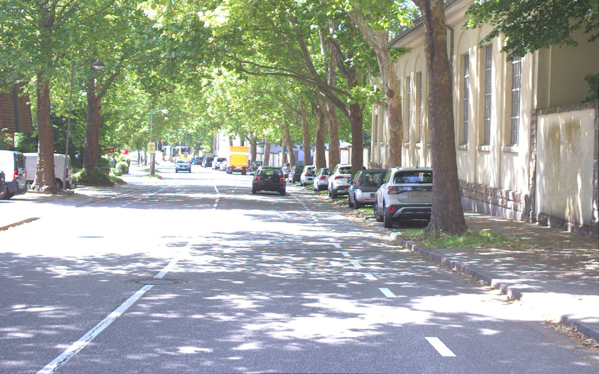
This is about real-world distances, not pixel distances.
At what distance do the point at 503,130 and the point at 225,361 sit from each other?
2567 centimetres

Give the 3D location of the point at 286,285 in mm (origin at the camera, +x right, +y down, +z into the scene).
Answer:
(-134, 1299, 13657)

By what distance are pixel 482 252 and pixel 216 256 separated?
4444mm

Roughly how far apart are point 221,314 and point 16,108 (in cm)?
4813

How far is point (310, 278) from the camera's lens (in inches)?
573

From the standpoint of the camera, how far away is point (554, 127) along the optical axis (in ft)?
87.6

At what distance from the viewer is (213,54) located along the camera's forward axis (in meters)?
42.3

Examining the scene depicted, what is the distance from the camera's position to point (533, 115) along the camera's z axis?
29.2 meters

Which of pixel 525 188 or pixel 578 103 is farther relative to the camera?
pixel 525 188

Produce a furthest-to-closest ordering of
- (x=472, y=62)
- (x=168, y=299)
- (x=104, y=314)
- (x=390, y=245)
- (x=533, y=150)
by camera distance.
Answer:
1. (x=472, y=62)
2. (x=533, y=150)
3. (x=390, y=245)
4. (x=168, y=299)
5. (x=104, y=314)

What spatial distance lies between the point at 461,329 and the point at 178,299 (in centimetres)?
350

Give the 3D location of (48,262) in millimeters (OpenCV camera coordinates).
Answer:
(-3802, 1204, 16306)

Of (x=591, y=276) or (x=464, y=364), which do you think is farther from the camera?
(x=591, y=276)

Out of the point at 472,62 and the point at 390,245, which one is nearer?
the point at 390,245

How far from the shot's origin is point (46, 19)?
4093cm

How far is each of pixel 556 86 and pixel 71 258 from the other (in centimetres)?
1565

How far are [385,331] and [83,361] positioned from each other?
3.01 meters

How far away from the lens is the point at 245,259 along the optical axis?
17277 mm

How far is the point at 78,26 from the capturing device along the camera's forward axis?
40.7 metres

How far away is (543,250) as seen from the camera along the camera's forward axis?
60.5 feet

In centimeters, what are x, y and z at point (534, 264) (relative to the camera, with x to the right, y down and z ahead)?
(355, 121, 1600)

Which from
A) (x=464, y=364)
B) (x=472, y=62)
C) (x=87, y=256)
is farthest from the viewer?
(x=472, y=62)

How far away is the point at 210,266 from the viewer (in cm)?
1594
